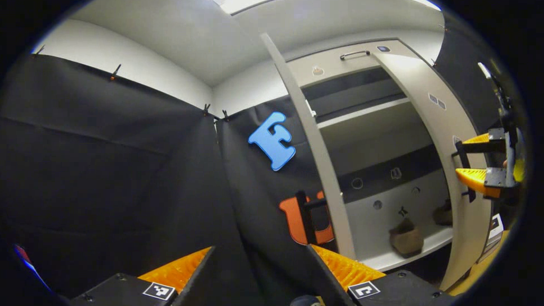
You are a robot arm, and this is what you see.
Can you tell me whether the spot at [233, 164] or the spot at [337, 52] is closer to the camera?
the spot at [337, 52]
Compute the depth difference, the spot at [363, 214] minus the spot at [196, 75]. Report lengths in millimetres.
approx. -1043 millimeters
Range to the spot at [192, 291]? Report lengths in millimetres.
approx. 65 millimeters
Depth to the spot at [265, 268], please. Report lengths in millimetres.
approx. 750 millimeters
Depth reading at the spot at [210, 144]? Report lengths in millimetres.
approx. 1002 millimeters
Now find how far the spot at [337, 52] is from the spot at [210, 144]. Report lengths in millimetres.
approx. 843 millimeters
